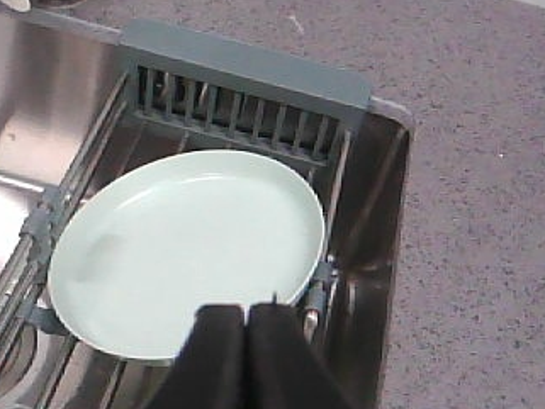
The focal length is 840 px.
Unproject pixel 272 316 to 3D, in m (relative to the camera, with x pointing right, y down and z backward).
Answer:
(0.000, 0.015, -0.112)

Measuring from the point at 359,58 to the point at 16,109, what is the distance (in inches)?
11.43

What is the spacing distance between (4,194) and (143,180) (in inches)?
8.56

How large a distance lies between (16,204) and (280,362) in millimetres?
695

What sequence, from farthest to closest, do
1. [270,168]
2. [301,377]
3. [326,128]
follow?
[326,128] → [270,168] → [301,377]

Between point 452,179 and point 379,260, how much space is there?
0.264ft

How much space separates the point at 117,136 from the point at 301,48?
156 millimetres

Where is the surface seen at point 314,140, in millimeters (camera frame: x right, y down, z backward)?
(33, -50, -650)

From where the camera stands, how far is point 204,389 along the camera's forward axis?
0.302 ft

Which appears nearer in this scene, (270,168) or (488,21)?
(270,168)

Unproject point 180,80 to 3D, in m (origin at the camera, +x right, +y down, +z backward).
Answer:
(-0.070, -0.094, -0.633)

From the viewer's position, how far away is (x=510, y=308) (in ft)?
1.682

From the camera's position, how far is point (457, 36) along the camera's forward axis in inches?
26.86

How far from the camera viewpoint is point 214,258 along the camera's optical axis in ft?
1.825

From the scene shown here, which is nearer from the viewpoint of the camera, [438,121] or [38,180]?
[438,121]

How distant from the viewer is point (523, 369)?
486mm

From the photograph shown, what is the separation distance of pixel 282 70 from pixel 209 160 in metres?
0.088

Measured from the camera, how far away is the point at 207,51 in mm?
621

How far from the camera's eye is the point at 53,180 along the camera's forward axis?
753 millimetres

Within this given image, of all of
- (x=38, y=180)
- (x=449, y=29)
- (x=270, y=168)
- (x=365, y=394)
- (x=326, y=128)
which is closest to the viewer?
(x=365, y=394)

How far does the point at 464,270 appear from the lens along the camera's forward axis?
526 mm

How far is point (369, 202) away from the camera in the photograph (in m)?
0.630

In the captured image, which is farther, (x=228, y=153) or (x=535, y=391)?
(x=228, y=153)
